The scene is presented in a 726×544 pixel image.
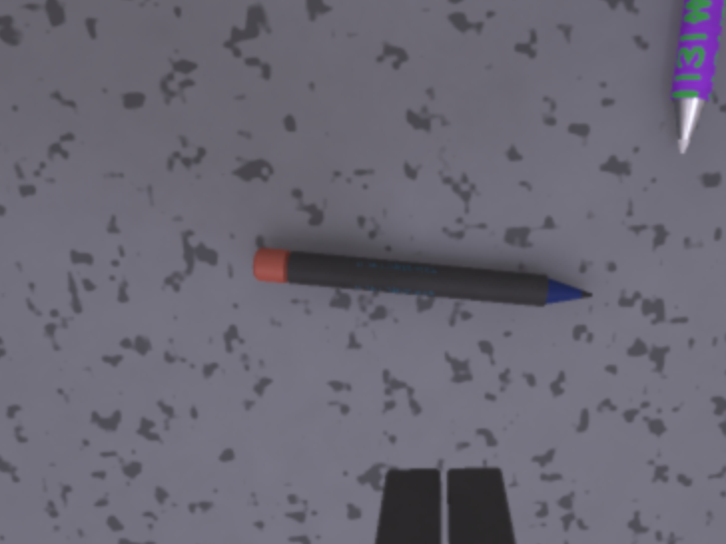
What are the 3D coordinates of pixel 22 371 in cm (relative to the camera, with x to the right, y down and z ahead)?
(-9.9, 3.0, 19.0)

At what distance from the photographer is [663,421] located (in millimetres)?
170

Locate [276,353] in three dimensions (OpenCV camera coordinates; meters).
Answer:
(-0.025, 0.025, 0.180)

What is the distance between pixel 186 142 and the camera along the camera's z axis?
0.555ft

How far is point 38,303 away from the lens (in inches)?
7.27

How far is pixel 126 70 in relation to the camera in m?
0.167

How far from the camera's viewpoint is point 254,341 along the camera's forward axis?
18.0cm

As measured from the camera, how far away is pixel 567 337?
168 mm

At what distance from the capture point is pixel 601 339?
167 mm

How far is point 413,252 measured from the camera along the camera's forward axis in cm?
16.8
